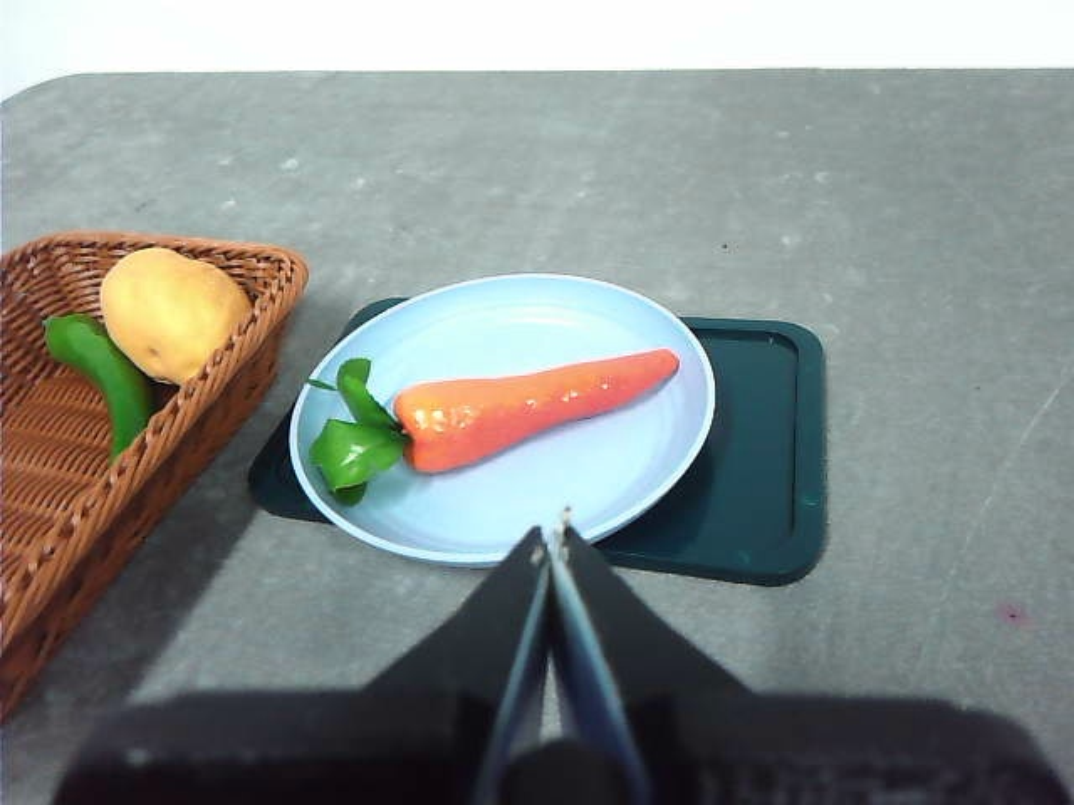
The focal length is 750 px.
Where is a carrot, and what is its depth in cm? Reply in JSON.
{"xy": [521, 405], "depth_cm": 34.3}
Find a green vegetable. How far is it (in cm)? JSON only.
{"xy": [104, 384], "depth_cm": 37.8}
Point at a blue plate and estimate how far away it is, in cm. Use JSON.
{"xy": [504, 503], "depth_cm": 33.9}
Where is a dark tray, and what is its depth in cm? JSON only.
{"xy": [766, 453], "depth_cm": 35.0}
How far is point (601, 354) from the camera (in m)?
0.398
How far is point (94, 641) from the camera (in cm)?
32.1
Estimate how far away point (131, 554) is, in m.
0.346
